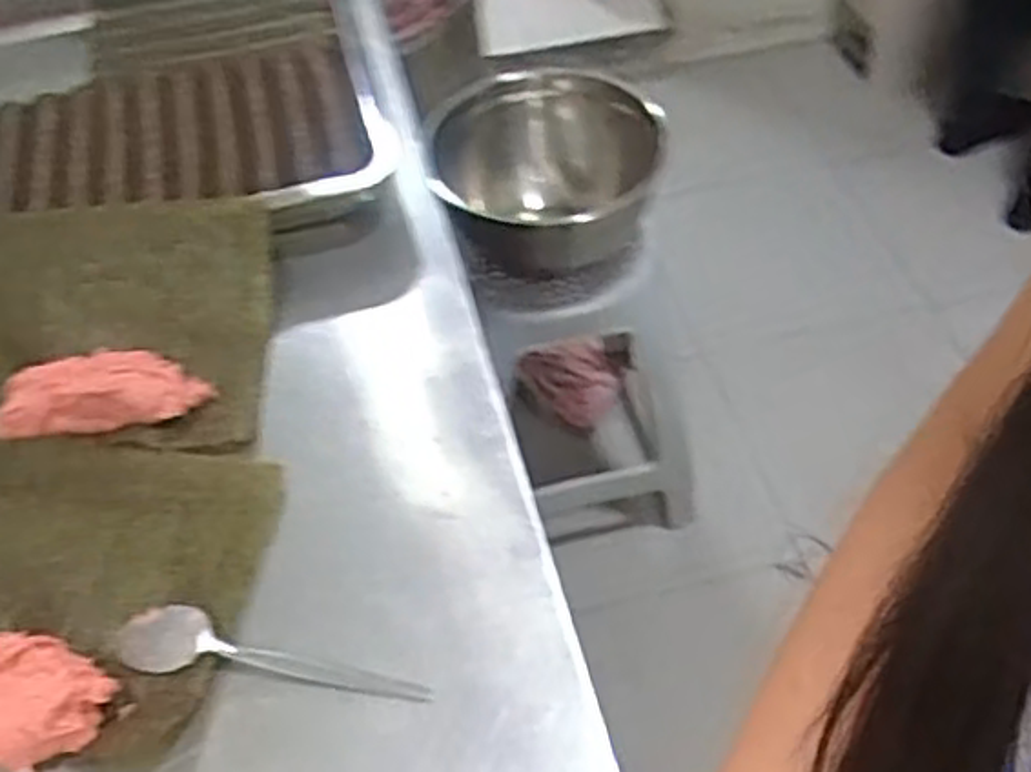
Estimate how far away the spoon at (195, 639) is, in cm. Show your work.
Edge pixels: (114, 655), (431, 689)
Actual size parallel to the image plane ≈ 16.3 cm
Size in pixels = √((431 − 114)² + (689 − 655)²) = 319 px
Focal length ≈ 1070 px
Depth = focal length × actual size ÷ size in pixels = 1070 × 16.3 ÷ 319 = 54.7 cm
